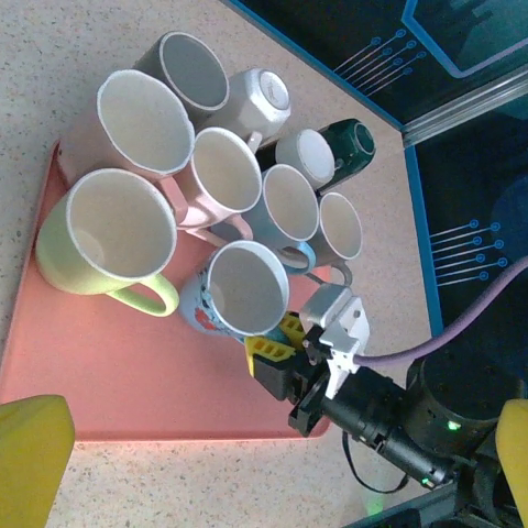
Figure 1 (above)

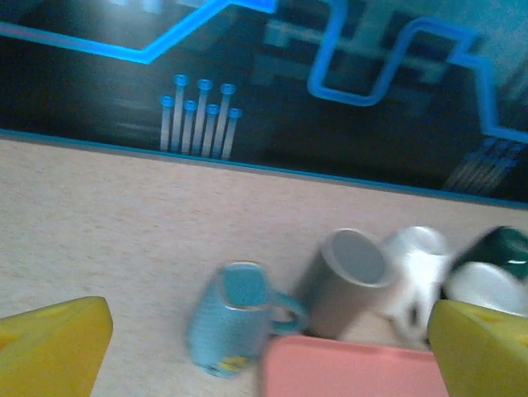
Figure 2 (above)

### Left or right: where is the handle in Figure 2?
Right

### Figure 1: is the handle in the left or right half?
Left

